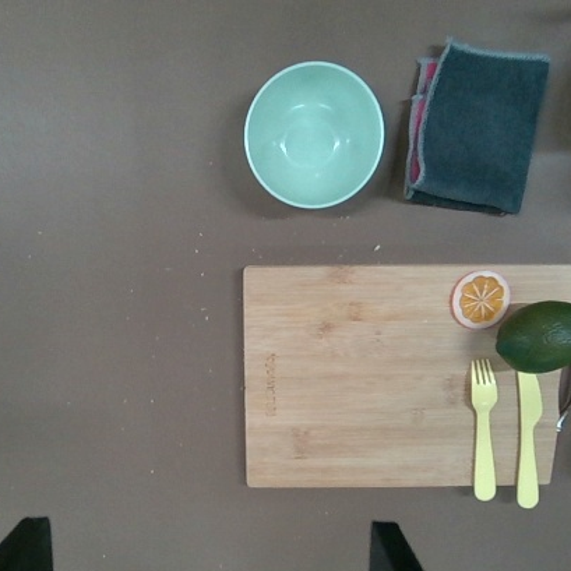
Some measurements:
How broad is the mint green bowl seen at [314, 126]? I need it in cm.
11.9 cm.

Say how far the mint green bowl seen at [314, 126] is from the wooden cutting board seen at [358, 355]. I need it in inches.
8.8 in.

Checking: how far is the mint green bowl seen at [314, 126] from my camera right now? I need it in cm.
49.7 cm.

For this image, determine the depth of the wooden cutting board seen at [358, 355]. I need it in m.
0.549 m.

